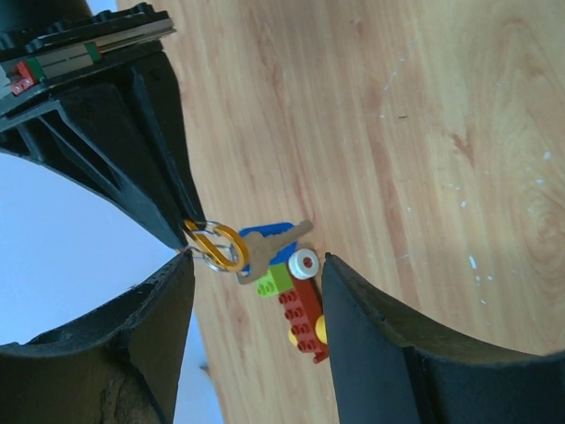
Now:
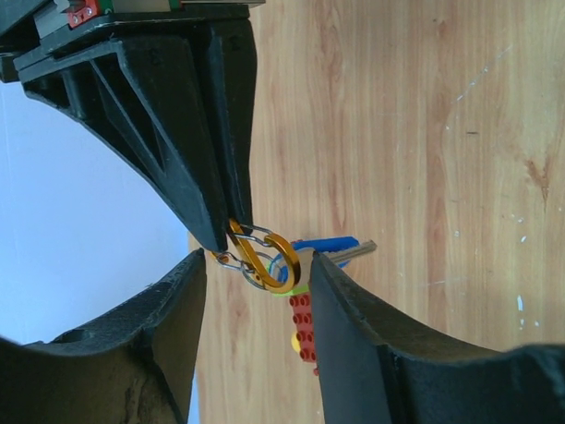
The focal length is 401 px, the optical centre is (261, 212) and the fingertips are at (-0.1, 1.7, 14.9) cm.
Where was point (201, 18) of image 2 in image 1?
[121, 62]
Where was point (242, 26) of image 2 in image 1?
[159, 59]
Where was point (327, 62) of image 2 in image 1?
[269, 73]
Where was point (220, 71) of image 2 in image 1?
[147, 102]
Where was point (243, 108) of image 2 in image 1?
[174, 127]
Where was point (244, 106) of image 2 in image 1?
[175, 125]
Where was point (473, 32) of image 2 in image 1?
[385, 28]
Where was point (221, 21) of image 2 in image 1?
[139, 60]
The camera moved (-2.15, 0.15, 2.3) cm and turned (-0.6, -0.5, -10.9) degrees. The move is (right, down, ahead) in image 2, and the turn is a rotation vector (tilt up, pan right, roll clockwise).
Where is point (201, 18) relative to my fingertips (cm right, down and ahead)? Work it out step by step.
In image 1: (121, 62)
Lens distortion: small
Without the rotation = (121, 62) rotated by (0.6, 0.5, 10.9) degrees = (156, 34)
Shift in x = 156 − 201 = -45 px
Pixels from centre = 156 − 261 = -105 px
Depth = (focal length × move right − pixels from centre × move ahead) / shift = (401 × (-2.15) − (-105) × 2.3) / (-45) = (-862.15 − (-241.5)) / (-45) = -620.65 / (-45) = 13.8 cm
Right of the camera = (x − centre x) × depth / focal length = (201 − 261) × 13.8 / 401 = -2.1 cm
Down from the camera = (y − centre y) × depth / focal length = (18 − 212) × 13.8 / 401 = -6.7 cm
From the fingertips = (right, down, depth) − fingertips = (-2.1, -6.7, 13.8) − (-0.1, 1.7, 14.9) = (-2.0, -8.4, -1.1) cm
Between the fingers? no
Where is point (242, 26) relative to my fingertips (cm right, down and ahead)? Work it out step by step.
In image 1: (159, 59)
Lens distortion: small
Without the rotation = (159, 59) rotated by (0.6, 0.5, 10.9) degrees = (193, 38)
Shift in x = 193 − 242 = -49 px
Pixels from centre = 193 − 261 = -68 px
Depth = (focal length × move right − pixels from centre × move ahead) / shift = (401 × (-2.15) − (-68) × 2.3) / (-49) = (-862.15 − (-156.4)) / (-49) = -705.75 / (-49) = 14.4 cm
Right of the camera = (x − centre x) × depth / focal length = (242 − 261) × 14.4 / 401 = -0.7 cm
Down from the camera = (y − centre y) × depth / focal length = (26 − 212) × 14.4 / 401 = -6.7 cm
From the fingertips = (right, down, depth) − fingertips = (-0.7, -6.7, 14.4) − (-0.1, 1.7, 14.9) = (-0.6, -8.4, -0.5) cm
Between the fingers? no
